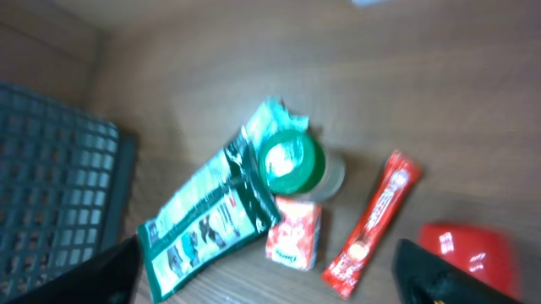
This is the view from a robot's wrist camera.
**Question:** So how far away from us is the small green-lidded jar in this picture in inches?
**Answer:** 9.9 inches

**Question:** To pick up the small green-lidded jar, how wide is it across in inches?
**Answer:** 2.4 inches

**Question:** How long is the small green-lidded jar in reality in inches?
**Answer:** 3.8 inches

